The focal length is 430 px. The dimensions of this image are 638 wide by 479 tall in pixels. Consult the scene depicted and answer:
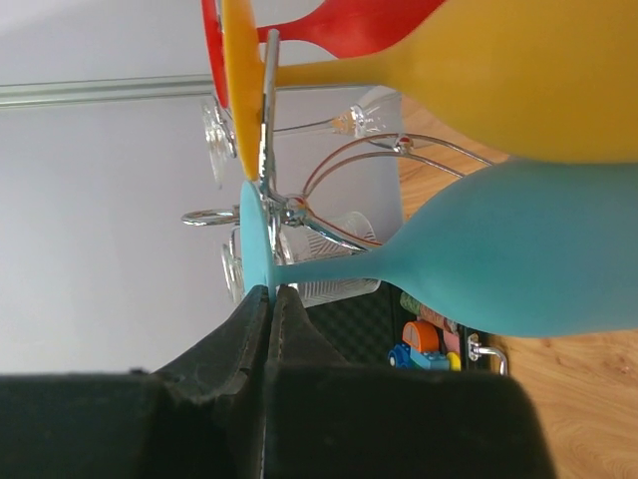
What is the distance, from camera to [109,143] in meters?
0.743

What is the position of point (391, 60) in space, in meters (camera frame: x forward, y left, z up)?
(0.170, -0.028, 0.070)

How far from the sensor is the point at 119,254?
2.474 feet

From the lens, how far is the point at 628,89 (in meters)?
0.150

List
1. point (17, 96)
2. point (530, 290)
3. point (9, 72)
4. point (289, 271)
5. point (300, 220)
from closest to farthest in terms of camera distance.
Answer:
1. point (289, 271)
2. point (530, 290)
3. point (300, 220)
4. point (9, 72)
5. point (17, 96)

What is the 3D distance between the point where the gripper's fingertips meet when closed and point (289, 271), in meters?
0.015

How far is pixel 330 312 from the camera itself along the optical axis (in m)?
0.810

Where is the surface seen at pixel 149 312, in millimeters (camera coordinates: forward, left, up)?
(770, 315, -136)

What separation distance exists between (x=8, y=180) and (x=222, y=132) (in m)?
0.617

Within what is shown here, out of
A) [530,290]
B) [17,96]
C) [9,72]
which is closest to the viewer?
[530,290]

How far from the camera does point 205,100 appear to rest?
30.92 inches

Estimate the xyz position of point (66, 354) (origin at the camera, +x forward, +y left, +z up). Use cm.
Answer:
(73.7, 45.6, -20.8)

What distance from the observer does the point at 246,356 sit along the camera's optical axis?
81 millimetres

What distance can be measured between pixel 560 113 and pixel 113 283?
2.504ft

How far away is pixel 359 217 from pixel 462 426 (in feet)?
2.730

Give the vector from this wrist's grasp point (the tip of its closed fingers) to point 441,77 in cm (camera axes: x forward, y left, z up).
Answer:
(1.7, -6.3, 7.9)

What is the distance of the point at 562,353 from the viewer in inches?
18.83

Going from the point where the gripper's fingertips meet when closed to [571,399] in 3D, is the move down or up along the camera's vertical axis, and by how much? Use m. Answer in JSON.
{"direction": "down", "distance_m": 0.153}

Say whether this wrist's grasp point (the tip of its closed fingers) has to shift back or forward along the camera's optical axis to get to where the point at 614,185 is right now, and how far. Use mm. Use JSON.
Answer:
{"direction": "forward", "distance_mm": 22}

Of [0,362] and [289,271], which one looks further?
[0,362]

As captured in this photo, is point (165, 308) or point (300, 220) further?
point (165, 308)

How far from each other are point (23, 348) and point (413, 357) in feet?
2.208

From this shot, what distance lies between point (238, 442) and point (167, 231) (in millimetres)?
761

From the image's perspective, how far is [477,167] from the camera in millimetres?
582

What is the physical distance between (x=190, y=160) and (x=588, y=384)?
2.219 feet

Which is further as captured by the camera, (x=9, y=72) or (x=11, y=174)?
(x=11, y=174)

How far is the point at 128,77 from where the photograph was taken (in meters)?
0.719
